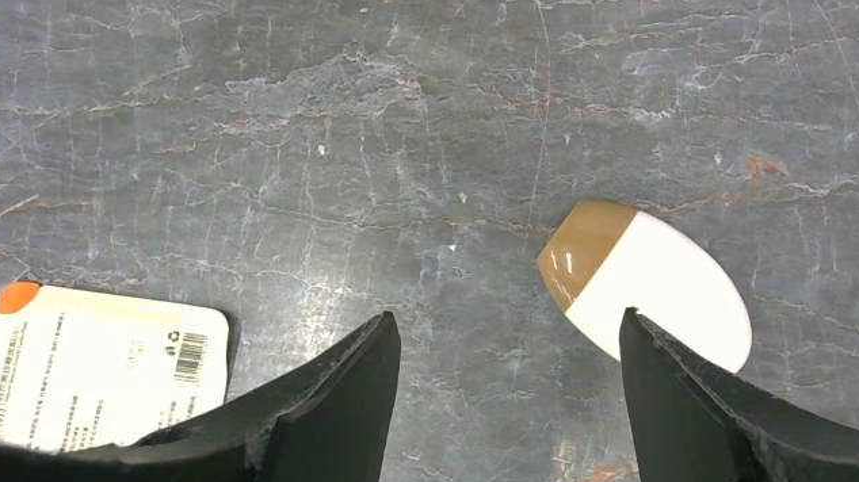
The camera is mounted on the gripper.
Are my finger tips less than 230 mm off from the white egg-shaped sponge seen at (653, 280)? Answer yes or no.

yes

